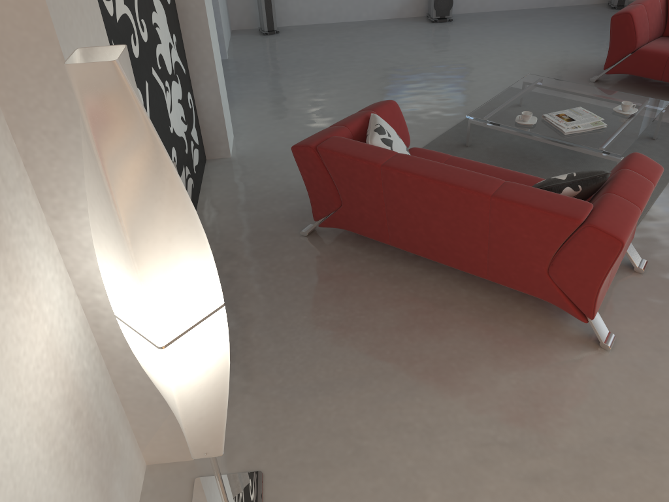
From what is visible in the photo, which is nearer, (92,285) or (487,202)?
(92,285)

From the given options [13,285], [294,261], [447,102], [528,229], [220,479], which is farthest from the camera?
[447,102]

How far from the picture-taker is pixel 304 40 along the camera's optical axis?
715 centimetres

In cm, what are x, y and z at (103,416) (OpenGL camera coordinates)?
(-81, -58, -203)

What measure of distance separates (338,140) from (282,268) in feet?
2.76

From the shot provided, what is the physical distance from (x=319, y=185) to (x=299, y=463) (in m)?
1.57

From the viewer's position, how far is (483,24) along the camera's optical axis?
7361mm

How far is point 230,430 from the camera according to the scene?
2.58m

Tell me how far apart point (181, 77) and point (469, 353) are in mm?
2659

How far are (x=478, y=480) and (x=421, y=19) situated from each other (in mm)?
6667

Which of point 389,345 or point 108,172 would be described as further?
point 389,345

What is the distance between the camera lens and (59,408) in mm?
1691

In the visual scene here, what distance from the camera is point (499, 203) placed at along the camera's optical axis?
2665mm

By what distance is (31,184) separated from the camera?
164 cm

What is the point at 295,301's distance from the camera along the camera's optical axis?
3251mm

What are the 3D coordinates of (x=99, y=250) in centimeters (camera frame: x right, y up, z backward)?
(-61, 0, -149)

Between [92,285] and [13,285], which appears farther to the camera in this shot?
[92,285]

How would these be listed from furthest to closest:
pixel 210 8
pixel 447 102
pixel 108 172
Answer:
pixel 447 102
pixel 210 8
pixel 108 172

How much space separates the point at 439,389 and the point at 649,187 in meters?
1.41

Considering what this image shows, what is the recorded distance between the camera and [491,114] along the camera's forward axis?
445 cm

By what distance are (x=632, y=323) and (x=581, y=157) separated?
1.83m

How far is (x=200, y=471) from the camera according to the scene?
7.94 feet

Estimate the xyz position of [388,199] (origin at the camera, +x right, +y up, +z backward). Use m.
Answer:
(0.29, 0.27, -3.10)
